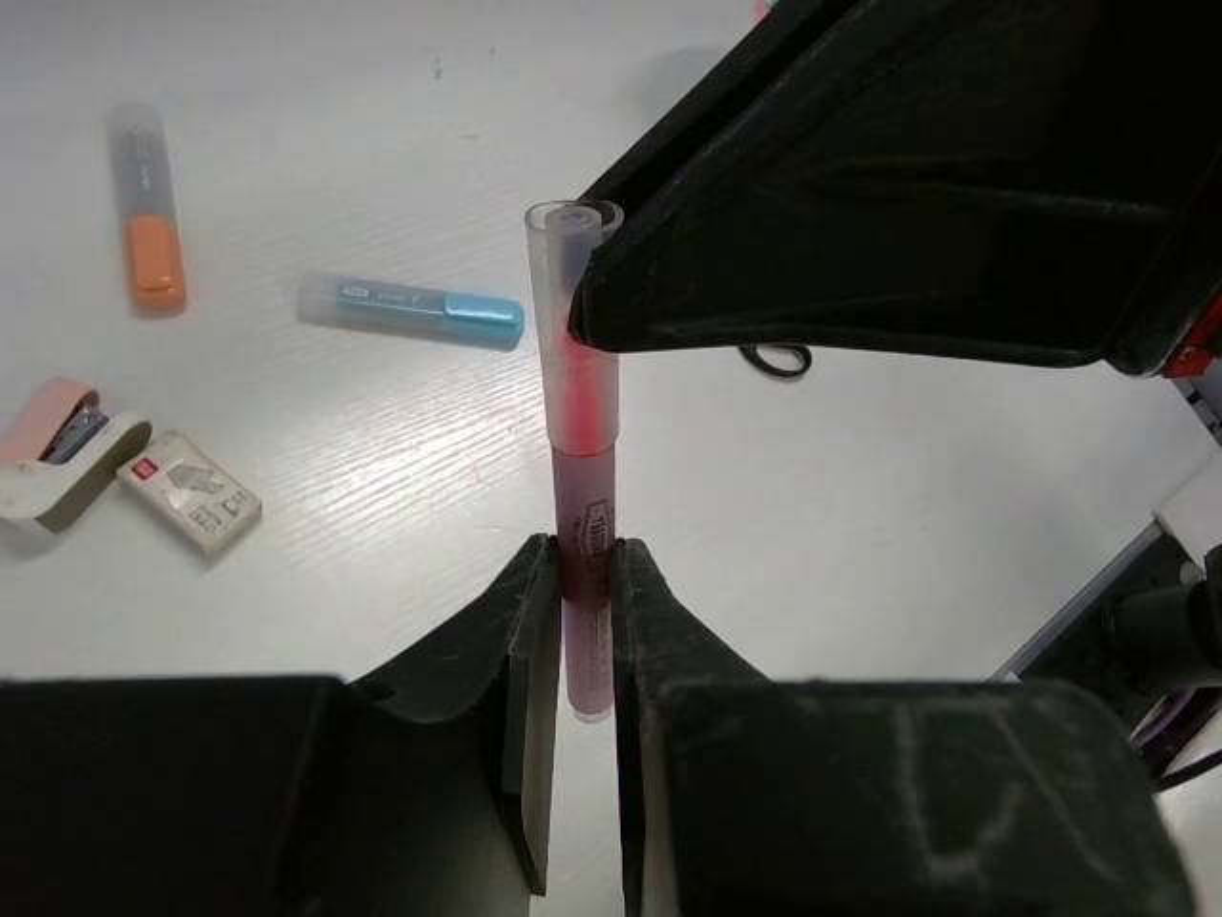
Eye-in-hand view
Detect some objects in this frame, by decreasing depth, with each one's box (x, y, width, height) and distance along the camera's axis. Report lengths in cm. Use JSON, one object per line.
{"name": "blue highlighter", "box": [298, 271, 227, 79], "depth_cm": 38.9}
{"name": "orange highlighter", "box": [107, 101, 80, 214], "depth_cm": 38.0}
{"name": "white eraser", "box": [118, 432, 144, 126], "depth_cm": 32.7}
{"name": "pink and white stapler", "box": [0, 378, 151, 155], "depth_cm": 31.1}

